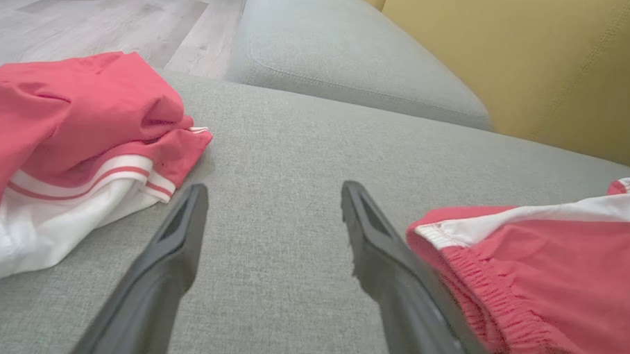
Prompt: closest to cam between the spot at (x=325, y=173) and the mustard-yellow padded backrest seen at (x=522, y=23)?
Response: the spot at (x=325, y=173)

Prompt: Is the camera closer to the spot at (x=471, y=137) than to the spot at (x=78, y=86)?
Response: no

Prompt: Depth estimate for the spot at (x=419, y=83), please. (Unit: metres)
Response: 0.695 m

Prompt: What's the distance from my viewpoint to the spot at (x=563, y=246)? (Unit: metres)
Response: 0.270 m

